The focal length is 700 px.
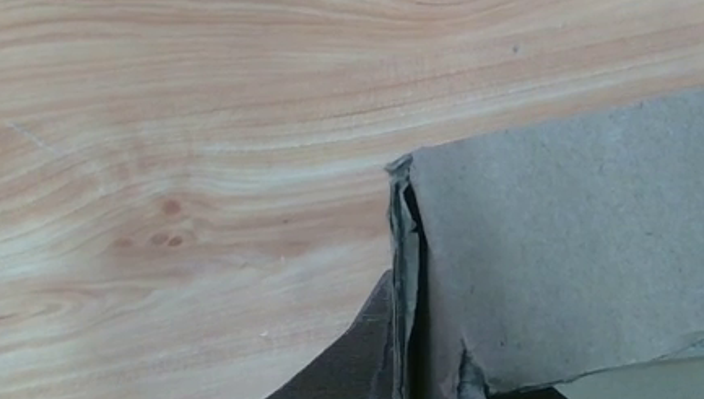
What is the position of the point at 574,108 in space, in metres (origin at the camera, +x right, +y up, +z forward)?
(0.072, 0.030, 0.222)

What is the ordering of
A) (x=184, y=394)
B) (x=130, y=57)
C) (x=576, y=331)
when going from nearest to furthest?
(x=576, y=331) < (x=184, y=394) < (x=130, y=57)

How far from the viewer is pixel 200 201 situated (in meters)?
0.23

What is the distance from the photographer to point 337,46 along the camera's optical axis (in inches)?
9.35

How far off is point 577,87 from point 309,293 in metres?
0.11

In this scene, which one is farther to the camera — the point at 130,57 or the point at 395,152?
the point at 130,57

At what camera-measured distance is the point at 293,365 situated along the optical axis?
21.5 cm

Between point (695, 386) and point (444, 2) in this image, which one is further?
point (444, 2)

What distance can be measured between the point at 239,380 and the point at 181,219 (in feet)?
0.18

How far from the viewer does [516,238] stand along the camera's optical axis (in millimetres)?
81

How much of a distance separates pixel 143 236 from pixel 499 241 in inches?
6.74

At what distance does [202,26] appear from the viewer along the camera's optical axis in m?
0.25

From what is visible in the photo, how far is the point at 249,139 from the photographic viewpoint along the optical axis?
234mm

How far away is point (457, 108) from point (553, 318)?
15.5 cm

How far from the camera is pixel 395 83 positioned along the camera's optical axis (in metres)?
0.23

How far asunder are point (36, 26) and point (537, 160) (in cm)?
22.1

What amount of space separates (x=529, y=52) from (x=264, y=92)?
3.49 inches

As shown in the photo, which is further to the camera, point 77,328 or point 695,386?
point 77,328

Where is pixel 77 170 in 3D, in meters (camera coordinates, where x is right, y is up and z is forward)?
(-0.089, 0.009, 0.239)

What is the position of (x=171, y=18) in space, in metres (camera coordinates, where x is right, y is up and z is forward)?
(-0.061, 0.062, 0.248)

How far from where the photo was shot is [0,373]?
0.745ft

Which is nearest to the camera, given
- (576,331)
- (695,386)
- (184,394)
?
(576,331)

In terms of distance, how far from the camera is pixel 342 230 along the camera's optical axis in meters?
0.22
